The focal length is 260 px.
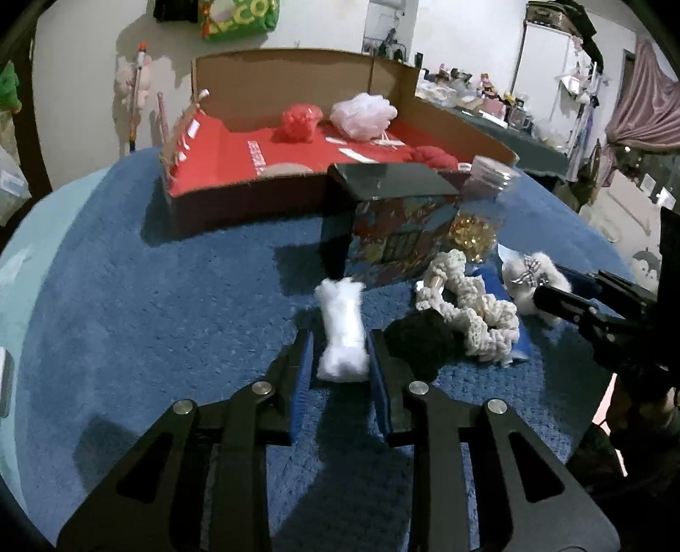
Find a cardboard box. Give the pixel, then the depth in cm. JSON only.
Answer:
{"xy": [255, 80], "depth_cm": 29.7}

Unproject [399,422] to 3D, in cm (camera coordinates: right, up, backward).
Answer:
(1.8, -4.3, -6.5)

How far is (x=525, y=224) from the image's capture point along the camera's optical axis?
25.7 centimetres

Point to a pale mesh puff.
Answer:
(363, 112)

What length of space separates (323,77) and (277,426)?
0.44 metres

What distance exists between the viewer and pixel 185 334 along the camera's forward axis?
0.12 metres

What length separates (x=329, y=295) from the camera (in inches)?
4.81

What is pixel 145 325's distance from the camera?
118 mm

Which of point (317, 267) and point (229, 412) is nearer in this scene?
point (229, 412)

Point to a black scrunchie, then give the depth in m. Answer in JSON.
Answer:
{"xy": [418, 339], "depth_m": 0.110}

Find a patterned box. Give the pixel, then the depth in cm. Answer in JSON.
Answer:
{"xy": [391, 238], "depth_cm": 13.4}

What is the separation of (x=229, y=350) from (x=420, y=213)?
0.12 metres

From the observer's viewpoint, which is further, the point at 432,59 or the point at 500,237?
the point at 432,59

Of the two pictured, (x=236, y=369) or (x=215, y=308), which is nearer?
(x=236, y=369)

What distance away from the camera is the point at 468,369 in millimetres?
124

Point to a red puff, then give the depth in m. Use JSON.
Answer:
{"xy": [296, 120], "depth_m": 0.290}

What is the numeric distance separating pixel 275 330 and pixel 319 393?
4.1cm

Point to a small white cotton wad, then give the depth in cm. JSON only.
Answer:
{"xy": [342, 330], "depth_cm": 11.2}

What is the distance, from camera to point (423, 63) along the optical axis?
1075 millimetres

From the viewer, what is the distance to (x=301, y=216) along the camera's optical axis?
0.665ft

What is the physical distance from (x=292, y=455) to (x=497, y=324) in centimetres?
12.2

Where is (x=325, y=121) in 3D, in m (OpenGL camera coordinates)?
(-0.020, 0.248, -0.386)

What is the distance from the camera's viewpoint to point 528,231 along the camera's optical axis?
24.7cm
